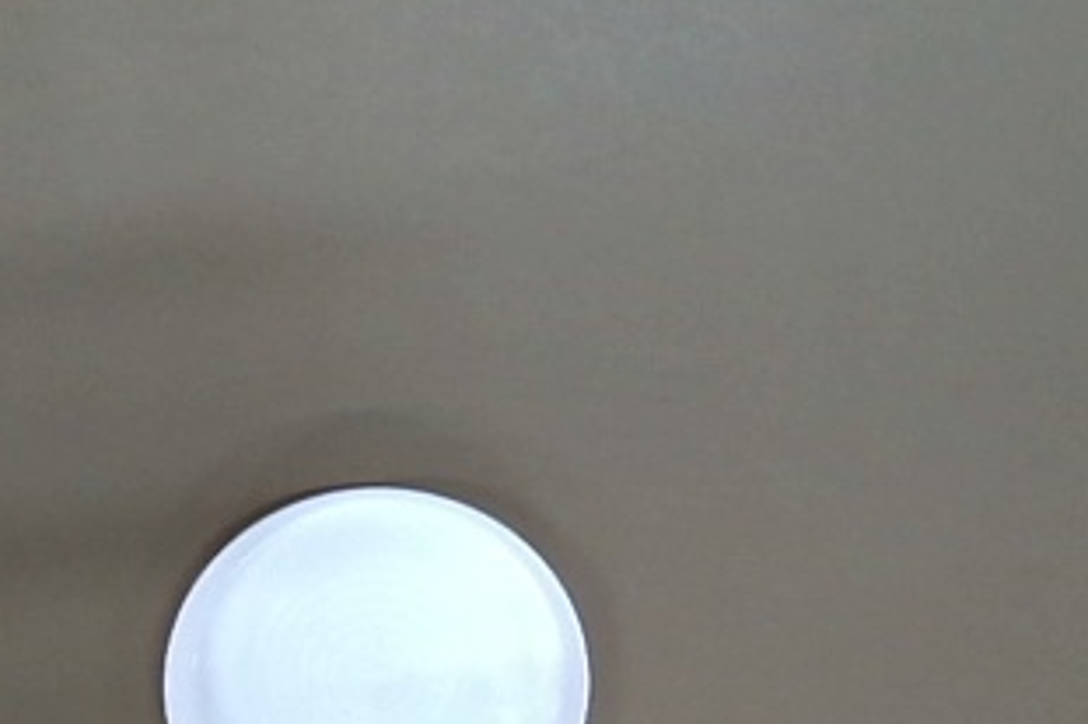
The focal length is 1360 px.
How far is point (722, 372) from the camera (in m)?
0.577
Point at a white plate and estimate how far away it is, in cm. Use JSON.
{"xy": [372, 631], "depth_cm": 59.6}
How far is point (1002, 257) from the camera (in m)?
0.568
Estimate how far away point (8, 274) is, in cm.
55.4
